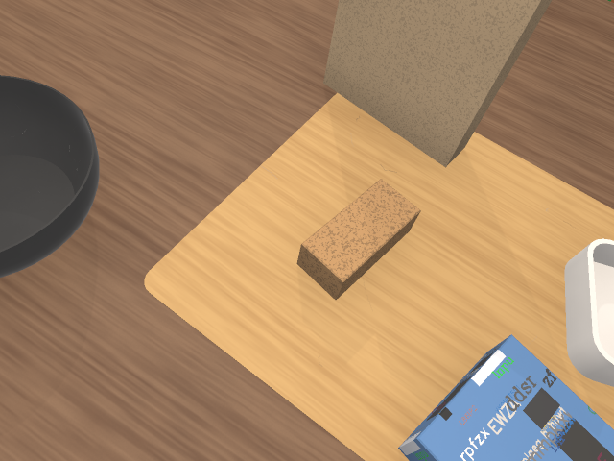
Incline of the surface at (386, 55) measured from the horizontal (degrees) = 90
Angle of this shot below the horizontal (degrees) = 57
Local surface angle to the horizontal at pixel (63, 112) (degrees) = 80
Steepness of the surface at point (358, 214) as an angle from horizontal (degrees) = 0
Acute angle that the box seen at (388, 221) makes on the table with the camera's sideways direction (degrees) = 46
